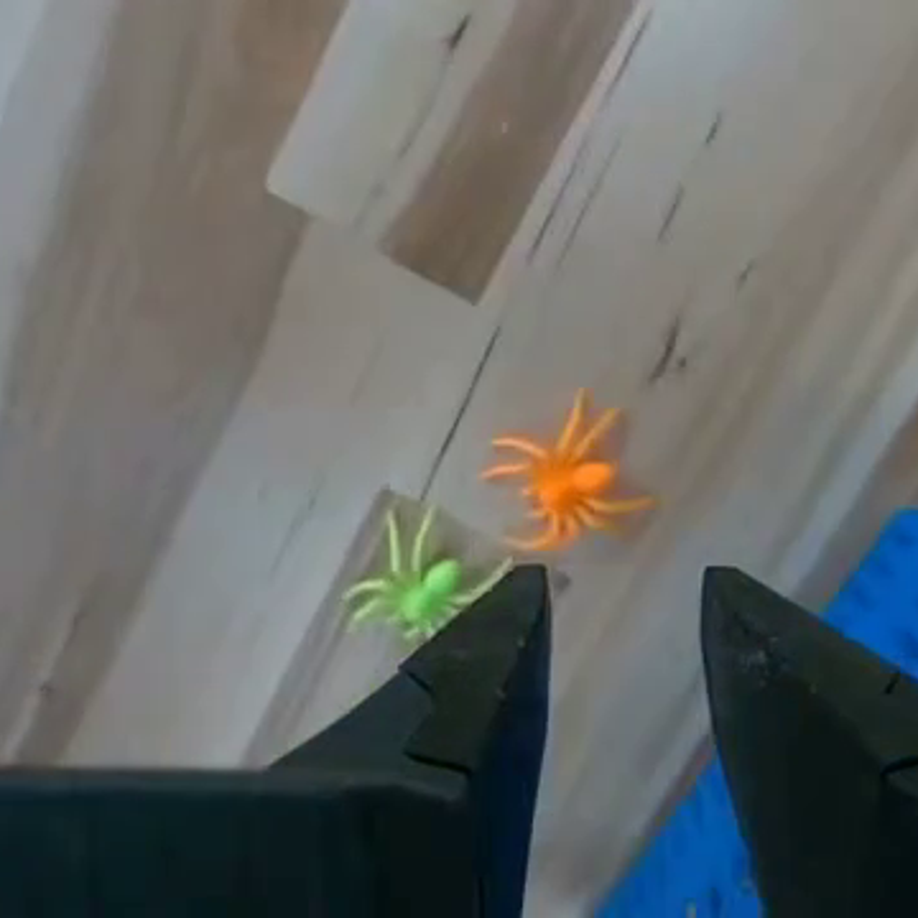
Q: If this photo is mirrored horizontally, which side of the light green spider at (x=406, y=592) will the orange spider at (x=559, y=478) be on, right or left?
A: left
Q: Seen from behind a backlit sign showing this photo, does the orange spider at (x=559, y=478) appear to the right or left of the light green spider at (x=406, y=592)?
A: left
